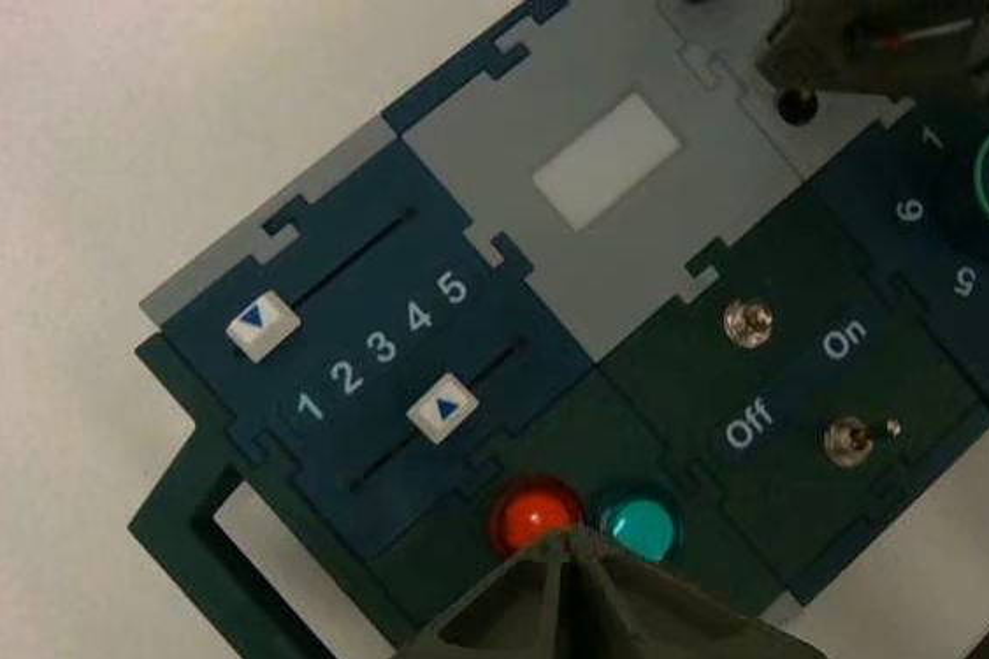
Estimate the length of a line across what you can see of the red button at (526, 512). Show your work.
True span ≈ 2.9 cm
Opposite edges: (488, 530), (571, 491)
Span in the image = sqrt((571 - 488)^2 + (530 - 491)^2) = 92 px
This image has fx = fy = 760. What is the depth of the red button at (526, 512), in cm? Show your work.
Distance = focal length * true span / span in the image = 760 * 2.9 / 92 = 24.0 cm
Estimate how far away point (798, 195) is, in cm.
26.2
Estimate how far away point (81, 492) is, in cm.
31.6
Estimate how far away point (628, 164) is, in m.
0.256
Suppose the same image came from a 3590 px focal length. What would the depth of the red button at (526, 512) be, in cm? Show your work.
Distance = focal length * true span / span in the image = 3590 * 2.9 / 92 = 113.2 cm
